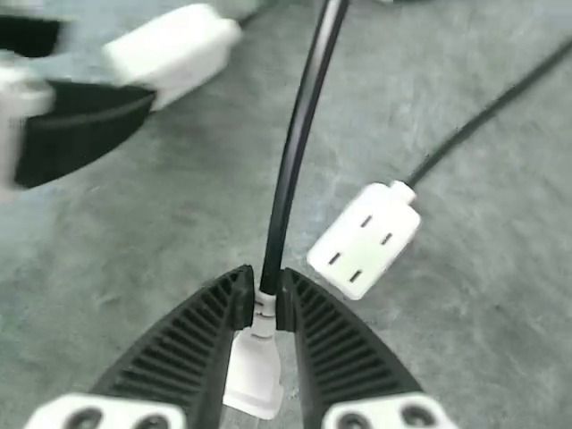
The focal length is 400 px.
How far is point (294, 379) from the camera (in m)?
0.199
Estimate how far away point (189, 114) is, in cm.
19.8
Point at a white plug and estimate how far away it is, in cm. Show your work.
Location: (356, 250)
Opposite edges: (329, 282), (409, 189)
Span in pixels = sqrt((409 - 329)^2 + (282 - 189)^2) = 123 px
Physical span: about 5.7 cm
Distance = focal length * physical span / span in pixels = 400 * 5.7 / 123 = 18.5 cm
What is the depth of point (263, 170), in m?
0.199
